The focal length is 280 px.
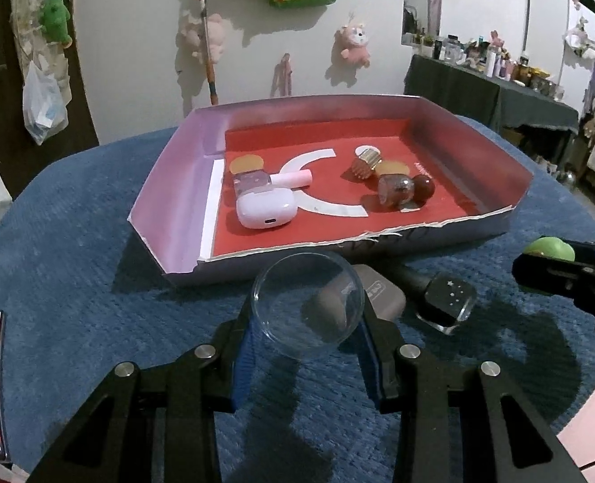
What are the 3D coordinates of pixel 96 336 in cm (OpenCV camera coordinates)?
(-15.0, 7.3, 15.8)

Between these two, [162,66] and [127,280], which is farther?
[162,66]

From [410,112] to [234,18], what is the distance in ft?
3.816

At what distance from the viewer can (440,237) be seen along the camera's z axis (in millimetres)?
194

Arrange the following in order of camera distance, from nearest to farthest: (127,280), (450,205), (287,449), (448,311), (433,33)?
(287,449) → (448,311) → (127,280) → (450,205) → (433,33)

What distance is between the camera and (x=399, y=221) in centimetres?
23.9

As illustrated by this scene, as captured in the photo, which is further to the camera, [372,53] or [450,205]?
[372,53]

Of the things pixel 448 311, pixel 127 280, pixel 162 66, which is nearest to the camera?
pixel 448 311

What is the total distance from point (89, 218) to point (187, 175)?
137mm

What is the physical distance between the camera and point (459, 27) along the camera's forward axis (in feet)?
3.801

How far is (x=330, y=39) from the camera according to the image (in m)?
1.148

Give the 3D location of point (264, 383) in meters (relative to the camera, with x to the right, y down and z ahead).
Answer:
(-0.020, 0.082, 0.144)

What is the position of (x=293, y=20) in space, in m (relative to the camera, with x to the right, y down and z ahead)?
(-0.030, -1.079, 1.039)

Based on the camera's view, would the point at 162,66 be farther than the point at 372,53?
No

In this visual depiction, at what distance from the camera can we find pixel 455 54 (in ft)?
3.605

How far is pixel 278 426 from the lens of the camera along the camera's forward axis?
0.410ft

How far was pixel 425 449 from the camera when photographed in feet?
0.140

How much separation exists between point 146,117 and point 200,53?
0.455 metres

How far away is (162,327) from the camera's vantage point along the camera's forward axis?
0.168 m

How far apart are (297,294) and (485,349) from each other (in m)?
0.137

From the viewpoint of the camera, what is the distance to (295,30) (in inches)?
42.51

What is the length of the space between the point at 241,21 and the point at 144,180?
3.861 feet

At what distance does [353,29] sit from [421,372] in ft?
4.963
